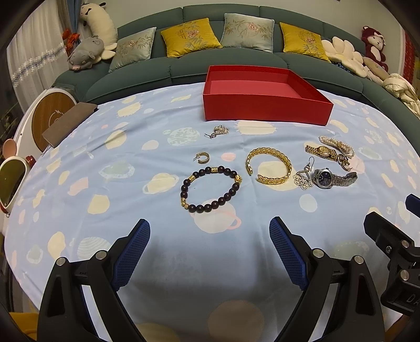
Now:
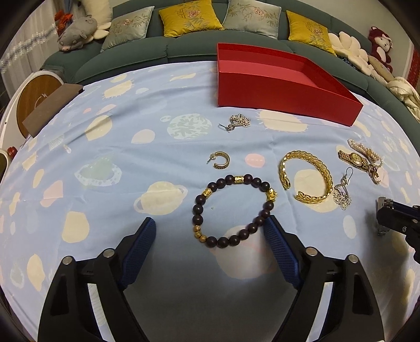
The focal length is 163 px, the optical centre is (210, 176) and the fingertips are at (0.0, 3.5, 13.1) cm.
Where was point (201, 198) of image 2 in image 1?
[187, 181]
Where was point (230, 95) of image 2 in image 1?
[214, 112]
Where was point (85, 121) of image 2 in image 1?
[104, 135]
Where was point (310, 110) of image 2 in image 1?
[284, 116]
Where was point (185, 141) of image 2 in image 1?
[179, 146]
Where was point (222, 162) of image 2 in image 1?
[204, 158]
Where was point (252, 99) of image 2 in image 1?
[233, 112]
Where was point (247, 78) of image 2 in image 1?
[227, 97]
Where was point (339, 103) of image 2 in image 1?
[312, 107]
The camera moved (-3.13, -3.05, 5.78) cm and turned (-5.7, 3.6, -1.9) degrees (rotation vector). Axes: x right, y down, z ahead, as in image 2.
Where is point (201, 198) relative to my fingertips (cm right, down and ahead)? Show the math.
Match in image 1: (187, 181)
Lens distortion: small
With the camera's turn undone = (187, 181) rotated by (5.7, -3.6, 1.9) degrees = (176, 164)
Shift in y = 164 - 198 = -34 px
Pixels from centre = 164 - 176 = -12 px
Depth = (focal length * move down - pixels from centre * move ahead) / shift = (163 * (-3.05) - (-12) * 5.78) / (-34) = (-497.15 - (-69.36)) / (-34) = -427.79 / (-34) = 12.6 cm
Right of the camera = (x - centre x) * depth / focal length = (201 - 210) * 12.6 / 163 = -0.7 cm
Down from the camera = (y - centre y) * depth / focal length = (198 - 176) * 12.6 / 163 = 1.7 cm
Offset = (right, down, depth) - fingertips = (-0.7, 1.7, 12.6) - (0.0, 3.5, 13.1) = (-0.7, -1.8, -0.5) cm
Between the fingers? no
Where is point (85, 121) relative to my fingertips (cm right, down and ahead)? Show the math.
Match in image 1: (104, 135)
Lens distortion: too large to triangulate
Depth: about 19.6 cm
Right of the camera: about -20.5 cm
Down from the camera: about -9.1 cm
Offset = (right, down, depth) - fingertips = (-20.5, -9.1, 19.6) - (0.0, 3.5, 13.1) = (-20.5, -12.6, 6.5) cm
Between the fingers? no
